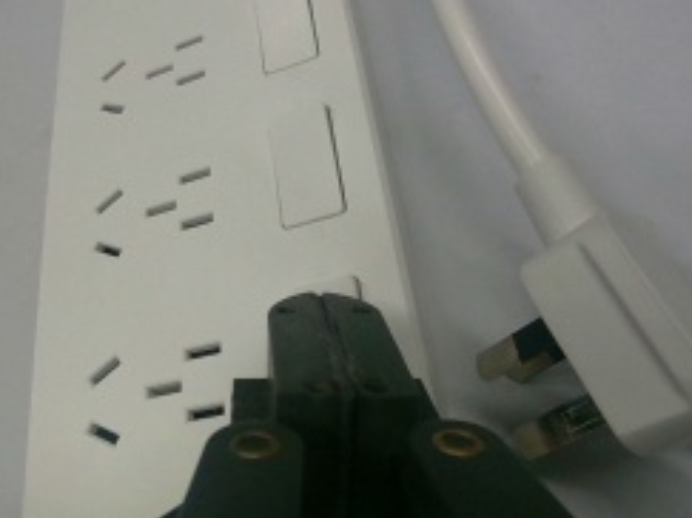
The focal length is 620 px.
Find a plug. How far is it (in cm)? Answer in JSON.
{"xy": [627, 325], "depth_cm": 9.0}
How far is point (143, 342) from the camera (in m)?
0.132
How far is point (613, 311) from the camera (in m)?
0.091
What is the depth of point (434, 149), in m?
0.152
